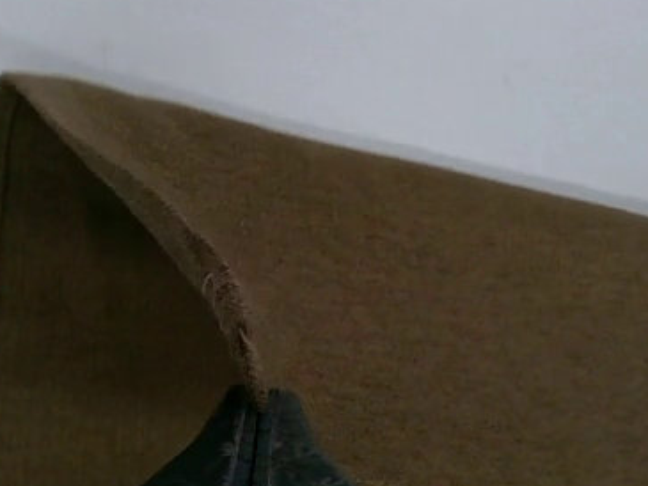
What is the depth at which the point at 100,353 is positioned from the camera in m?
0.249

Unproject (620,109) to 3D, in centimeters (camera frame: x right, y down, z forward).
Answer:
(15.0, -6.7, 36.9)

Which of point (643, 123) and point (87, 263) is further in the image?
point (643, 123)

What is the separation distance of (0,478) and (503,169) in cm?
25.4

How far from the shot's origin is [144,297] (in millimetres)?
257

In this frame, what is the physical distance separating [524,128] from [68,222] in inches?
8.41

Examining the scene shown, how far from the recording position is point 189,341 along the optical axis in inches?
10.15

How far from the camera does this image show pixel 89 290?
0.251 metres

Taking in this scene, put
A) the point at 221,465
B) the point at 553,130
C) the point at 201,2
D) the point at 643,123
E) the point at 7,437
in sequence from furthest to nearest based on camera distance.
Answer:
the point at 643,123, the point at 553,130, the point at 201,2, the point at 7,437, the point at 221,465

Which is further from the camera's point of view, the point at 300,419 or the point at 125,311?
the point at 125,311

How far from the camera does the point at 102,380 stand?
248mm

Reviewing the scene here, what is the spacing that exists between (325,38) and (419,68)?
46mm

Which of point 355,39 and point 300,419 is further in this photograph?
point 355,39

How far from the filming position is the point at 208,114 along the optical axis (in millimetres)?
264

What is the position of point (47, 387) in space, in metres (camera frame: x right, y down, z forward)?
(-0.100, 0.052, 0.241)

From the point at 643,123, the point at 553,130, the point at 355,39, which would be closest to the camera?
the point at 355,39

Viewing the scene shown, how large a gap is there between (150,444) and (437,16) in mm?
217

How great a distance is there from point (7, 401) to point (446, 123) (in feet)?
0.710

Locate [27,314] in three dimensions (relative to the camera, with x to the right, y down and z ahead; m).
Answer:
(-0.106, 0.026, 0.241)

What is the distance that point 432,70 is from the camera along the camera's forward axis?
316 millimetres

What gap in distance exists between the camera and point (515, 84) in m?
0.338

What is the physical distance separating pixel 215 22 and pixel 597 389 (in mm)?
228

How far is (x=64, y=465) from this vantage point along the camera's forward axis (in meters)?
0.241
